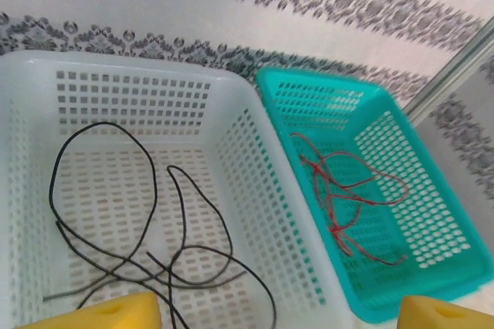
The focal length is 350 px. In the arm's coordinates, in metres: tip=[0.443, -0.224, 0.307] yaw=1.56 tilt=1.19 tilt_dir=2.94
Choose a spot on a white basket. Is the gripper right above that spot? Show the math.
White basket: pixel (265, 191)
Going straight down, the gripper lands: below the image
Gap right in the image ~ 0.082 m
Gap up in the image ~ 0.215 m
Image right, in the arm's axes = (cos(yaw), sin(yaw)) = (cos(1.56), sin(1.56)) = (0.011, 1.000)
Image up, in the arm's axes = (-sin(yaw), cos(yaw)) = (-1.000, 0.011)
Move = gap right * image right + gap up * image up = 0.082 * (0.011, 1.000) + 0.215 * (-1.000, 0.011) = (-0.214, 0.084) m
New position = tip + move = (0.443, -0.224) + (-0.214, 0.084) = (0.229, -0.140) m
Distance to move = sqrt((-0.214)**2 + 0.084**2) = 0.230 m
Lined up (within 0.02 m)? 0.230 >= 0.02, so no
